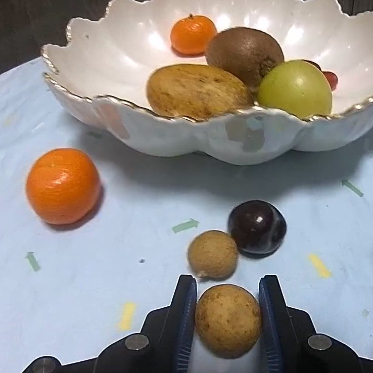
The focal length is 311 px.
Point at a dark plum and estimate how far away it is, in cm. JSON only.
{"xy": [257, 228], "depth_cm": 13.8}
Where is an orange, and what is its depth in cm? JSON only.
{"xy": [63, 185], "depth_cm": 14.5}
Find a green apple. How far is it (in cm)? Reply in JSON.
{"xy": [295, 89], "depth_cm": 17.0}
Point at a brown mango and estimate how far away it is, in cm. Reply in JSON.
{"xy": [199, 90], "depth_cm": 18.3}
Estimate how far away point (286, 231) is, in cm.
15.0
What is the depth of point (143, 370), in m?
0.068
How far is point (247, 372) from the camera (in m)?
0.113
